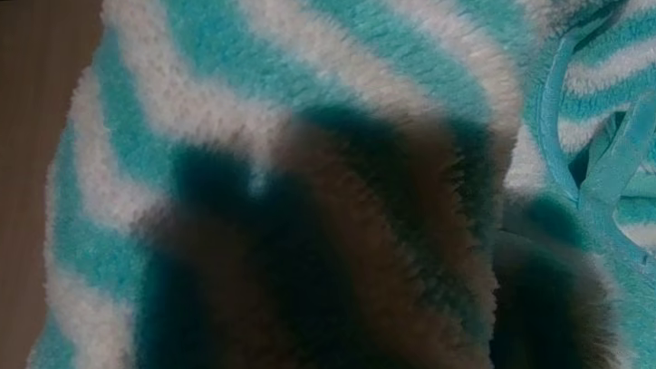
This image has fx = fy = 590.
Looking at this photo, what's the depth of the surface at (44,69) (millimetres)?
279 millimetres

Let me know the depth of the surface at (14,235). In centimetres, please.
27.0 centimetres

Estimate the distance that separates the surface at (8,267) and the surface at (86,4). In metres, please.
0.133 metres

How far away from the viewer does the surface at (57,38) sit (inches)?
11.0 inches

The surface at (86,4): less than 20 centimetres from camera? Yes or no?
no

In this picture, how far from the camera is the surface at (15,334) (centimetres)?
26.2 centimetres

